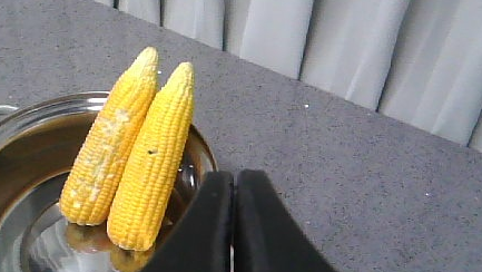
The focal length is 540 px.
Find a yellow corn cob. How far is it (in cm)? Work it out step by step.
Position in the image: (97, 170)
Edge pixels: (77, 223), (145, 49)
Apparent size = sqrt((145 - 77)^2 + (223 - 49)^2) = 187 px
Real size: about 17.7 cm
Depth = focal length * real size / apparent size = 540 * 17.7 / 187 = 51.1 cm
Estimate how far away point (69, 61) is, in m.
0.816
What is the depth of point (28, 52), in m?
0.823
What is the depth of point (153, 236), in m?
0.512
